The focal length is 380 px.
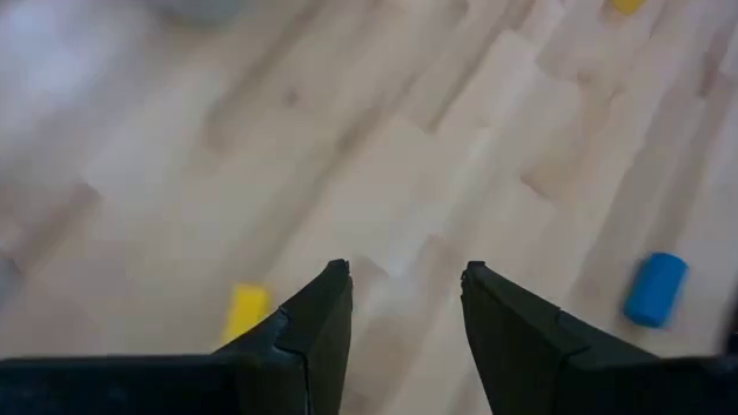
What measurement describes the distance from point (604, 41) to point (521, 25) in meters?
0.096

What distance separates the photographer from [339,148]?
1.122 feet

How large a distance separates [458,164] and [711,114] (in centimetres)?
29.4

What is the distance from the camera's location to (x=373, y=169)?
34.0cm

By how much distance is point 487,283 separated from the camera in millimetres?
88

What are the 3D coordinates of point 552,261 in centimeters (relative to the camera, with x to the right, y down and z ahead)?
(16.5, 4.8, 33.7)

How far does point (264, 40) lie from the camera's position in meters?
0.361

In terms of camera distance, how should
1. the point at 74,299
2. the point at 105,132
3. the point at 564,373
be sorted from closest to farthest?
the point at 564,373 → the point at 74,299 → the point at 105,132

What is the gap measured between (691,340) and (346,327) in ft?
1.281

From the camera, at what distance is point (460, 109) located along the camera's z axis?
366 mm

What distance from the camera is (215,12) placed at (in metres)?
0.340

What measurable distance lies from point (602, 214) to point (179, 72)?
41.2cm

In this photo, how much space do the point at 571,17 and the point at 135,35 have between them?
44.2 centimetres

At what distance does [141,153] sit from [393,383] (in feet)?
0.921

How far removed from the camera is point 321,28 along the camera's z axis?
0.371 m

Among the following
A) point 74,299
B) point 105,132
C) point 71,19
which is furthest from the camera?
point 71,19

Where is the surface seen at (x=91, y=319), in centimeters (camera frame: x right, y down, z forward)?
(-20.9, 8.4, 28.5)

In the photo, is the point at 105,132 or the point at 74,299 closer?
the point at 74,299

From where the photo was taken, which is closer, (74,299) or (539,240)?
(74,299)

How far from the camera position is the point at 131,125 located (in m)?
0.326

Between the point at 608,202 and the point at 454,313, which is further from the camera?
the point at 608,202

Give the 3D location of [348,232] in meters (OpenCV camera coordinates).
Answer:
(-0.017, 0.021, 0.323)

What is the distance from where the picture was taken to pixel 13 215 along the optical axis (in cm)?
29.7
